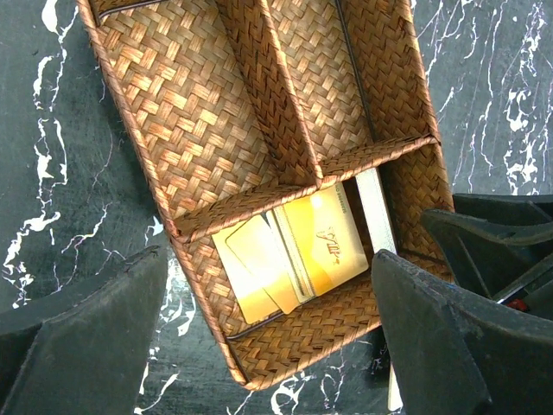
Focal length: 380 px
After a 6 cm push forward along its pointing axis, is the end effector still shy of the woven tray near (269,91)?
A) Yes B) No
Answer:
A
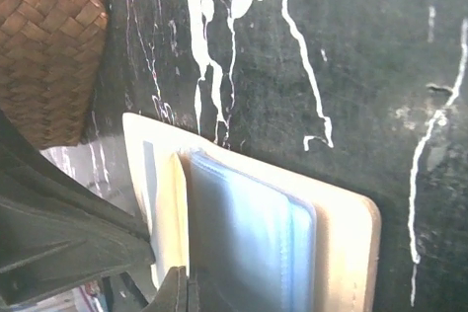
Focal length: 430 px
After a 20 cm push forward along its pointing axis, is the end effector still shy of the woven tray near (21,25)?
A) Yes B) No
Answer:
B
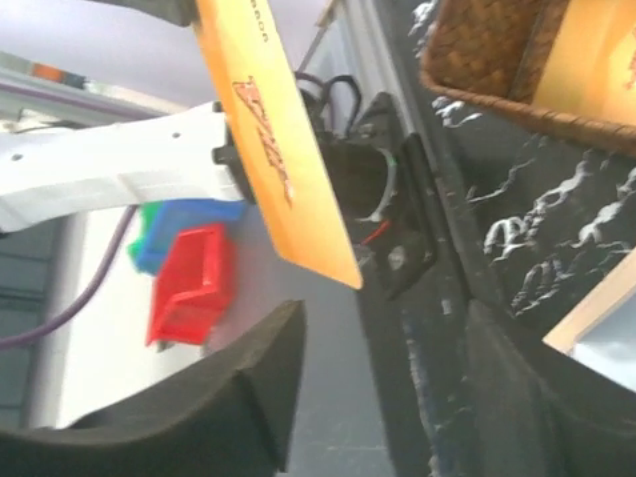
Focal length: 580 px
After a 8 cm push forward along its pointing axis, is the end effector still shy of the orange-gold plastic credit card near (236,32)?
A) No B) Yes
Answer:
A
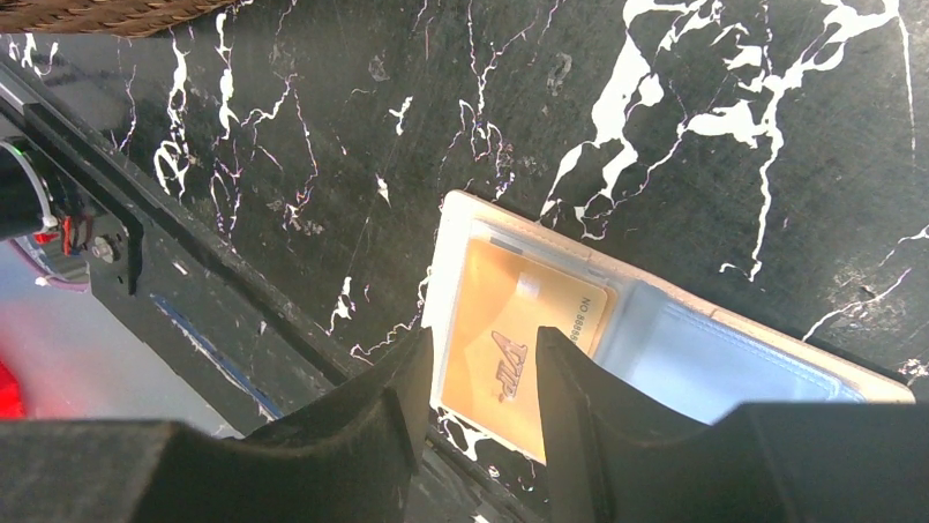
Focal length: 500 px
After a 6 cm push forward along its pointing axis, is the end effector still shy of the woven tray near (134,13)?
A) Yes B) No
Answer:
A
